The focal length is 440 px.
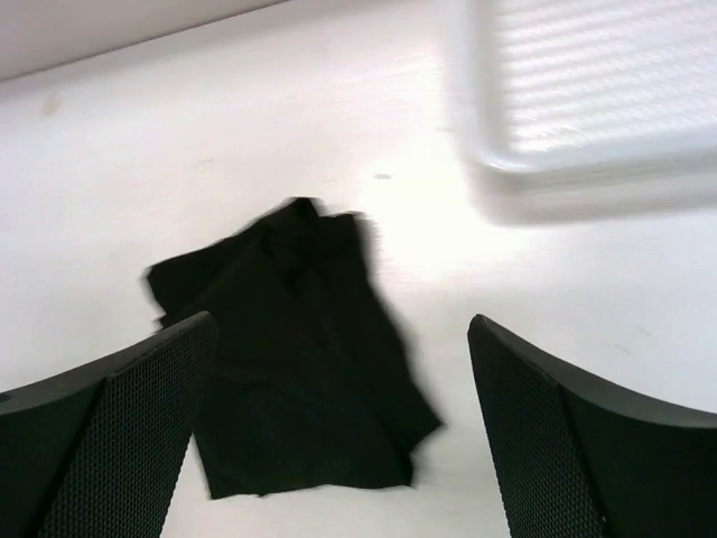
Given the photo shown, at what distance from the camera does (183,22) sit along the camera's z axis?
50.7 centimetres

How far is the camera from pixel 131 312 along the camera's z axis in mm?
511

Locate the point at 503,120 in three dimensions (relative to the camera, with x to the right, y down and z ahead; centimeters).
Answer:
(13.5, -14.4, 40.6)

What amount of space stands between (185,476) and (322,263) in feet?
0.930

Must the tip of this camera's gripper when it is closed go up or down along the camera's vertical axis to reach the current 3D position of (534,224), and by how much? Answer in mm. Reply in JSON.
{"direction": "up", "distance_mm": 63}

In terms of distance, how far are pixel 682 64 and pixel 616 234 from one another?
6.05 inches

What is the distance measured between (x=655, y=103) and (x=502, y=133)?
0.127 m

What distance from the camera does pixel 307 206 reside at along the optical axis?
44.0 centimetres

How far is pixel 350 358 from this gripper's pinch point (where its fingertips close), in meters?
0.271

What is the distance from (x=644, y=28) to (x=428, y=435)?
40.9cm

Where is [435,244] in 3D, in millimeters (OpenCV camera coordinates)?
(73, -29, 418)

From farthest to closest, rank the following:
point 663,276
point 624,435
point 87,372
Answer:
point 663,276, point 87,372, point 624,435

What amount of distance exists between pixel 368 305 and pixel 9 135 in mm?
553

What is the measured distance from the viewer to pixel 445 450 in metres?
0.403

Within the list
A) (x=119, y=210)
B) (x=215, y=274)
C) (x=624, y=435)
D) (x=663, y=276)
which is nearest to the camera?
(x=624, y=435)

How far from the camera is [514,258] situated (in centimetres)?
39.7

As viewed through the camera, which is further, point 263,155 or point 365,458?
point 263,155

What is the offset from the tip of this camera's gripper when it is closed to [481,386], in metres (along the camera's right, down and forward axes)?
(0.045, 0.019, -0.010)

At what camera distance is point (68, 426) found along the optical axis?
76 millimetres

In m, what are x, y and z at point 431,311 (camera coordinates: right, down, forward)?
(0.069, 0.033, 0.415)

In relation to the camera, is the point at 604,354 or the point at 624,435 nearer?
the point at 624,435

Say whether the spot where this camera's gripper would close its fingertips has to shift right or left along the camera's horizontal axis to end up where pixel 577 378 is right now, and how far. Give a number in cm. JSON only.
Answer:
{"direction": "right", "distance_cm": 5.3}

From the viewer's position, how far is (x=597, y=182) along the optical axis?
38.3 cm

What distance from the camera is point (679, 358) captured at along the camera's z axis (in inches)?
14.04

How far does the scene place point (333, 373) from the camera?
41.5cm

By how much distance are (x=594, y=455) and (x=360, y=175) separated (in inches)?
15.57

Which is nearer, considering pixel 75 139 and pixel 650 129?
pixel 650 129
